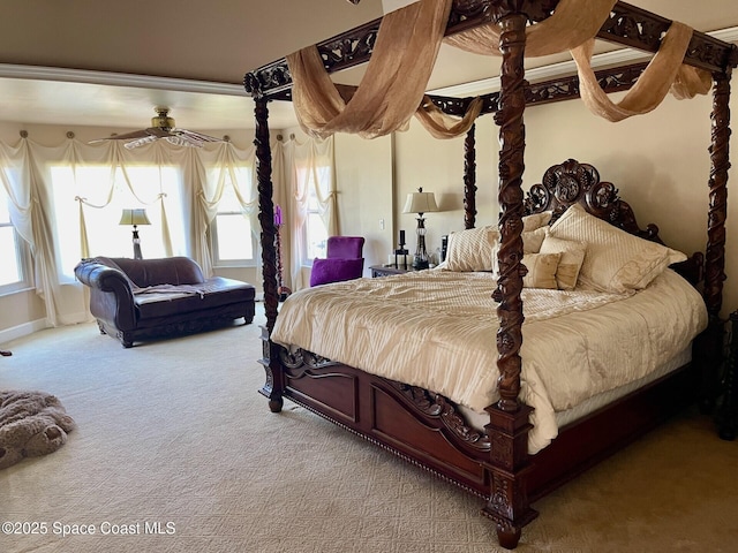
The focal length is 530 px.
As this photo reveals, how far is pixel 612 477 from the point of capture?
284cm

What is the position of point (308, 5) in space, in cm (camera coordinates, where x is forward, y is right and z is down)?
(443, -51, -227)

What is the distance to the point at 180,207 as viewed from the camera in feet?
24.4

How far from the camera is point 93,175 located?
6875 millimetres

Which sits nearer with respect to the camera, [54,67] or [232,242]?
[54,67]

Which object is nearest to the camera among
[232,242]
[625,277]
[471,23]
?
[471,23]

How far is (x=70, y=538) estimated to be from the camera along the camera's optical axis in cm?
244

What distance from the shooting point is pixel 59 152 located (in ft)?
21.6

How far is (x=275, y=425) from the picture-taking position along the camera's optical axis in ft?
11.8

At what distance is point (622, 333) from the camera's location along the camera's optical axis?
2787mm

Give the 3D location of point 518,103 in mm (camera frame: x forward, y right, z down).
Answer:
(2145, 604, -702)

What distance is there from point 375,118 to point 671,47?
1602 mm

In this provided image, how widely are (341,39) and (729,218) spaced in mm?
2898

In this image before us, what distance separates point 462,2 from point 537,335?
1515 millimetres

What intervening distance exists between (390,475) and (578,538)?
100 cm

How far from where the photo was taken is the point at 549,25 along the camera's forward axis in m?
2.19

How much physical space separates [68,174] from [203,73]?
3190 millimetres

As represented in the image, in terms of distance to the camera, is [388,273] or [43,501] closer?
[43,501]

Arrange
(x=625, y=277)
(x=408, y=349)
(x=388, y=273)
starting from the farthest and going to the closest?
1. (x=388, y=273)
2. (x=625, y=277)
3. (x=408, y=349)

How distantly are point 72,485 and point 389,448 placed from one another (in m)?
1.75

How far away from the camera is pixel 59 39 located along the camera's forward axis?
3.92 metres

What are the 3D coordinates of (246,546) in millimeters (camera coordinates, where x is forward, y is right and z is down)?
(2348, -544, 1197)

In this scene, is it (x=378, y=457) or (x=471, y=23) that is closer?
(x=471, y=23)
